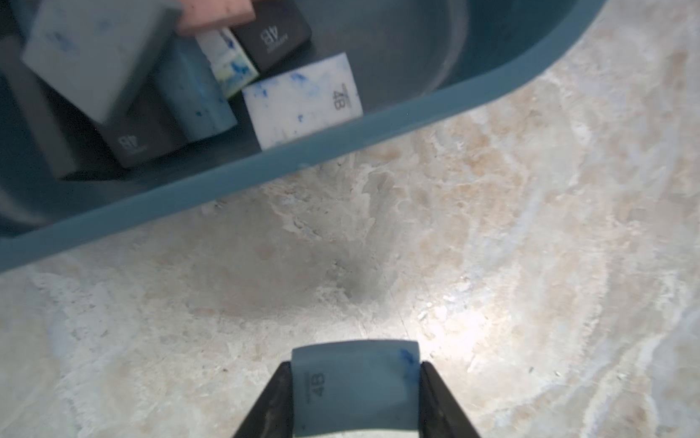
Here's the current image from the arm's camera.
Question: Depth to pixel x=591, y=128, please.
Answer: 12.7cm

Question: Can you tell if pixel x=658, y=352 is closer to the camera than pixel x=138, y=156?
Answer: nope

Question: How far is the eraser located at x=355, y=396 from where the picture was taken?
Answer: 9.1cm

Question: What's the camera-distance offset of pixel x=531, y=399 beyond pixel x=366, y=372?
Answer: 4.8cm

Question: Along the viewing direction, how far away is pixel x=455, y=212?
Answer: 13.0cm

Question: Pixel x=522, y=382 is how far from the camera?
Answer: 13.8cm

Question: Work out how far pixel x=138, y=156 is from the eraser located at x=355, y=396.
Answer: 11.3cm

